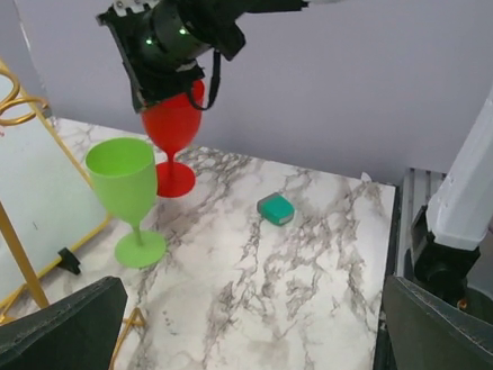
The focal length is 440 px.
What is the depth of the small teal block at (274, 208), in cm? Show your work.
True span ≈ 5.6 cm
Edges: (264, 198), (288, 221)
Apparent span = sqrt((288 - 264)^2 + (221 - 198)^2) = 33 px
Distance = focal length * true span / apparent span = 440 * 5.6 / 33 = 74.7 cm
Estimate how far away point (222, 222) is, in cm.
70.6
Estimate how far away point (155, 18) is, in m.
0.383
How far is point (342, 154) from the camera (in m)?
0.845
